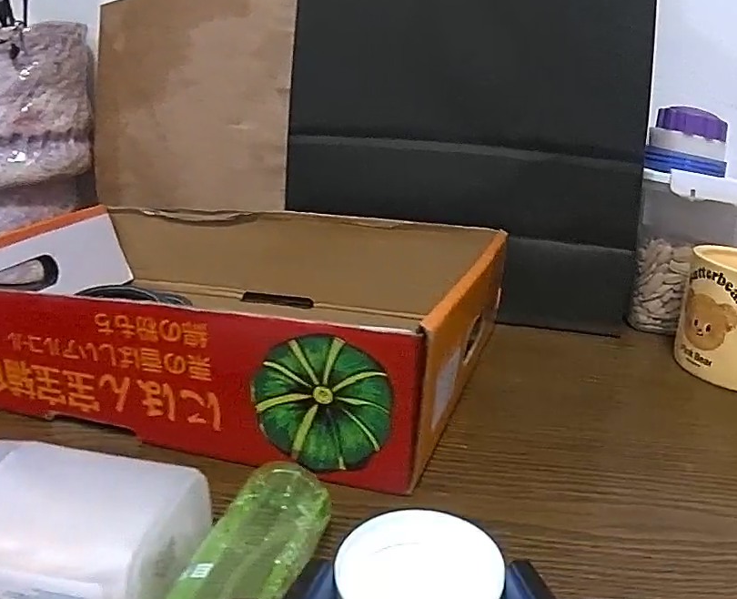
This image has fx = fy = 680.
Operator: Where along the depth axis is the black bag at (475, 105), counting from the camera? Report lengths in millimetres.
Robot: roughly 462 millimetres
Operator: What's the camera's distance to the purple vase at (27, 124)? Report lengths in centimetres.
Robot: roughly 54.0 centimetres
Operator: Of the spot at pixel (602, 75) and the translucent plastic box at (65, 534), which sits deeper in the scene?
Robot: the spot at pixel (602, 75)
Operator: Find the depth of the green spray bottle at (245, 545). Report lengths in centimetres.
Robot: roughly 18.9 centimetres
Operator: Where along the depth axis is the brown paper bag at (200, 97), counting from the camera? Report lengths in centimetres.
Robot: roughly 54.9 centimetres
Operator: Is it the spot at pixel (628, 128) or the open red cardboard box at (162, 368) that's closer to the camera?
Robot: the open red cardboard box at (162, 368)
